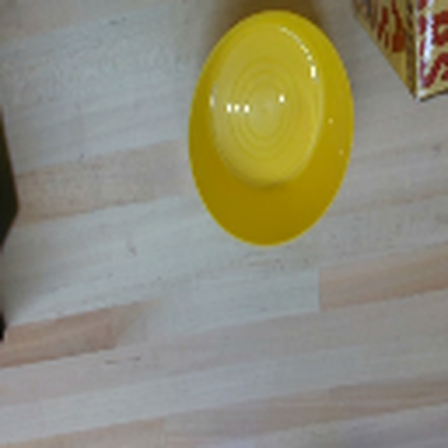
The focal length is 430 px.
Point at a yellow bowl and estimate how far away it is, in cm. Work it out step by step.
Position in the image: (271, 120)
Edges: (190, 127), (351, 127)
Span in the image = 351 − 190 = 161 px
Actual span ≈ 12.0 cm
Depth = focal length × actual span / span in the image = 430 × 12.0 / 161 = 32.0 cm
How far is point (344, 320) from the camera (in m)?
0.414
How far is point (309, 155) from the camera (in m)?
0.351
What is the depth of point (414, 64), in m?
0.207
